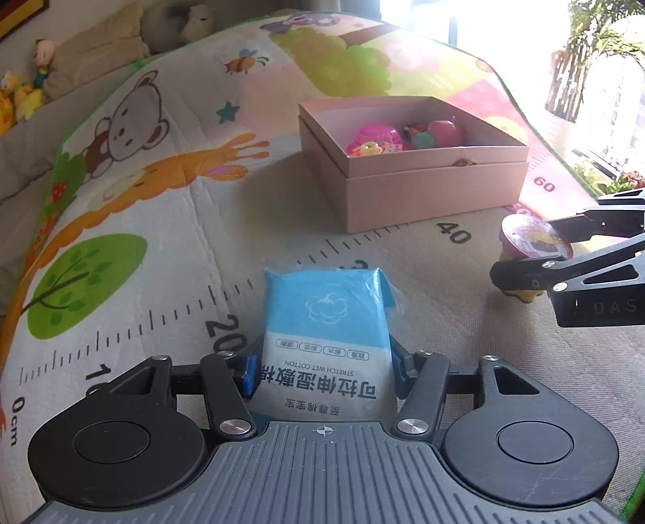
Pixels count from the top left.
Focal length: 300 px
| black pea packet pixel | no black pea packet in this image |
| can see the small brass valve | no |
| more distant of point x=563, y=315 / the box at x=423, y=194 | the box at x=423, y=194 |
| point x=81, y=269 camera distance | 0.238m |
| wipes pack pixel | x=327, y=323 |
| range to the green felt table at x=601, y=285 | no green felt table in view |
